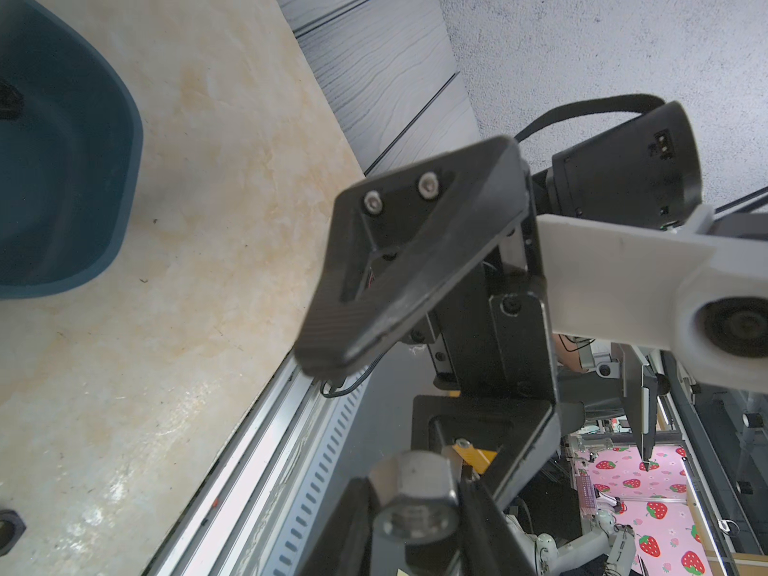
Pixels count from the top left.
object width the bigger silver nut near (412, 481) - 0.019 m
viewer distance to the bigger silver nut near (412, 481) - 0.081 m
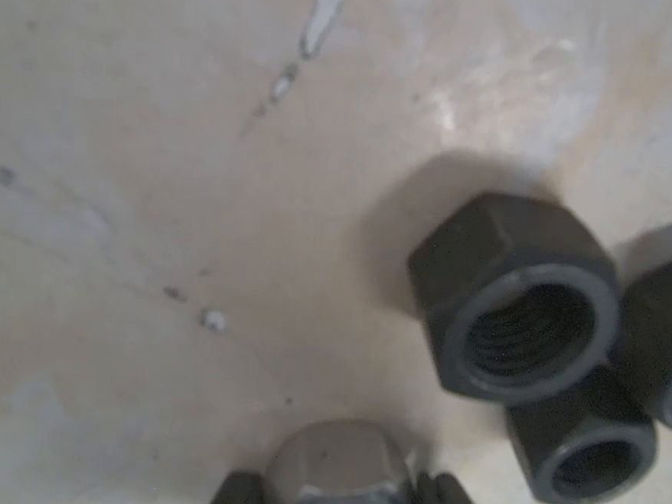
object width the black nut near (513, 280) - 0.022 m
viewer distance to the black nut near (513, 280) - 0.058 m
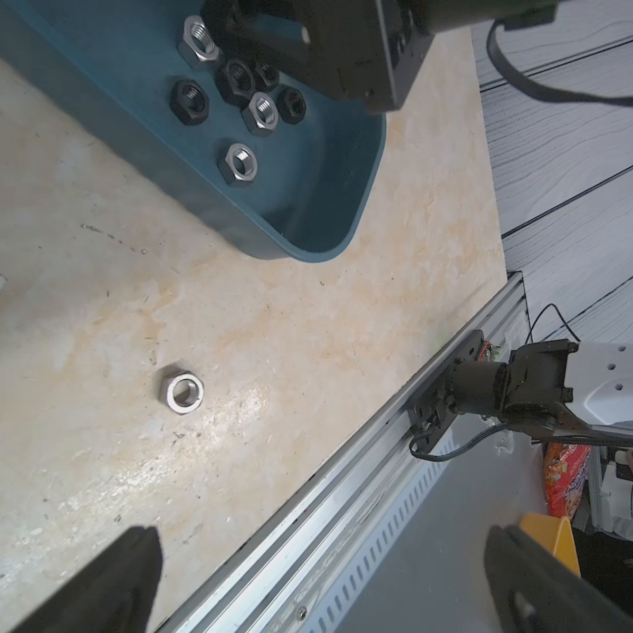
viewer distance to the black nut near (190, 102) - 0.228 m
